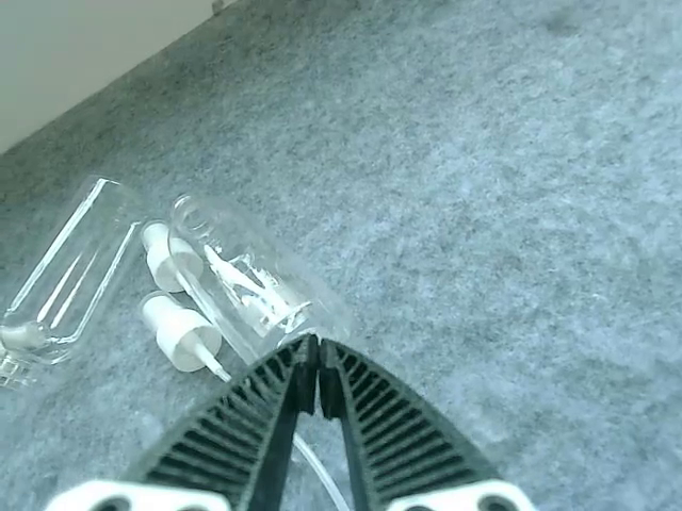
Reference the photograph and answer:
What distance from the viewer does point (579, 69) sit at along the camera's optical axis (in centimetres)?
21.3

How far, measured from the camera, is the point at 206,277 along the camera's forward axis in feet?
0.735

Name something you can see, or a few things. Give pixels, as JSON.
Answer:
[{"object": "clear bottle", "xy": [250, 279]}]

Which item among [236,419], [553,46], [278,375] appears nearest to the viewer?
[236,419]

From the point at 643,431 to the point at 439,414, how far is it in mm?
82

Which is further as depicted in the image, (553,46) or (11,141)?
(11,141)

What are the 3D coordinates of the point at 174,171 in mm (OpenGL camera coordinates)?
(-109, 52, -295)

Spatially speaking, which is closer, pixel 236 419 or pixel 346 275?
pixel 236 419

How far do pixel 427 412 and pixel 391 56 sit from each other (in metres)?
0.224

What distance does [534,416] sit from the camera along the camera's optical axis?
0.152 m

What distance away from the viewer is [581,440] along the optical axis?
14.4 cm

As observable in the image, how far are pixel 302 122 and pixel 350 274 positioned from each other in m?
0.108

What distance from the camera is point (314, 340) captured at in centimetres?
12.9

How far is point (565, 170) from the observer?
0.191 meters

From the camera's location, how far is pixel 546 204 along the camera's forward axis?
7.36 inches

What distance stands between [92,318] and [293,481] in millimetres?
153

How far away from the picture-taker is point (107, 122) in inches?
14.07

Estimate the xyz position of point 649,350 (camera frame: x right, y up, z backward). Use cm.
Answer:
(9.1, -2.9, -14.8)
